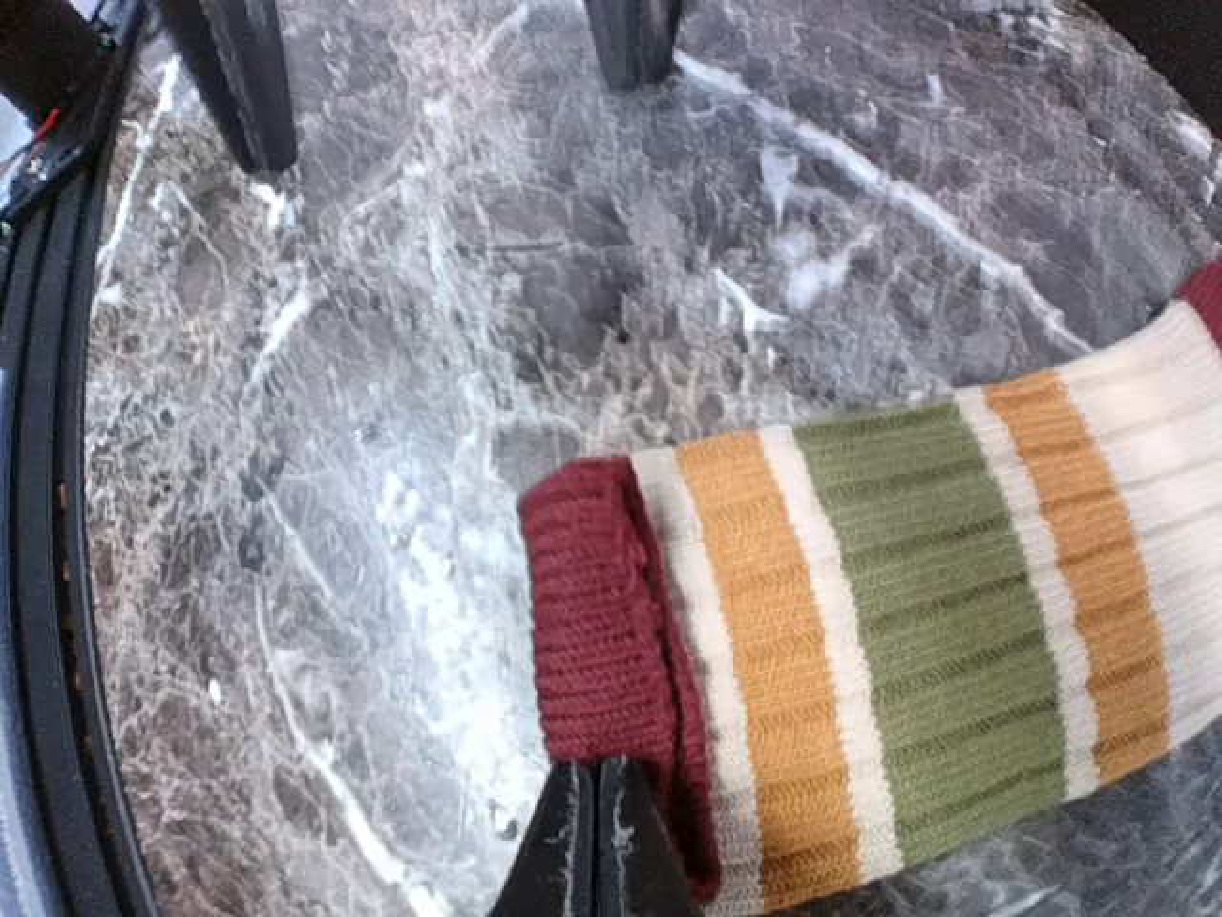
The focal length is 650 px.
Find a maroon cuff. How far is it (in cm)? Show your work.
Position in the image: (613, 669)
Edges: (542, 702), (690, 672)
Span in pixels = sqrt((690 - 542)^2 + (702 - 672)^2) = 151 px
Physical span: about 2.3 cm
Depth = focal length * physical span / span in pixels = 650 * 2.3 / 151 = 9.9 cm
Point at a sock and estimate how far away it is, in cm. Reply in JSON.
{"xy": [871, 639], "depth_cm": 9.2}
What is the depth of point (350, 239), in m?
0.154
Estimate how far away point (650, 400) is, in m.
0.121
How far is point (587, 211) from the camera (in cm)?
13.9
